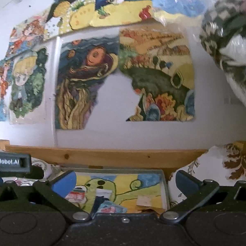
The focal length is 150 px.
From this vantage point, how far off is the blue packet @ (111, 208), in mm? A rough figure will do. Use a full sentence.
From the look of it, the blue packet @ (111, 208) is 323 mm from the camera.
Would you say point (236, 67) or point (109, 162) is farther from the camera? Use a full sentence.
Of point (236, 67) and point (109, 162), the one sitting further away is point (109, 162).
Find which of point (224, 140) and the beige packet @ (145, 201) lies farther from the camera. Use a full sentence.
Of point (224, 140) and the beige packet @ (145, 201), the camera is farther from point (224, 140).
